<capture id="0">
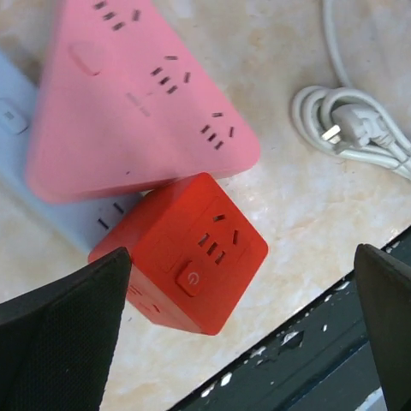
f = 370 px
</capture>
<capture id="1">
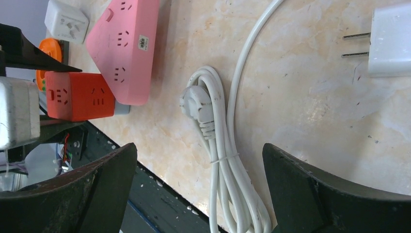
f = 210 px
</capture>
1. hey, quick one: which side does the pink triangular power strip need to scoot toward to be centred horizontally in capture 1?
right
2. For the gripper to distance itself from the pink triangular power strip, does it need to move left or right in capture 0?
right
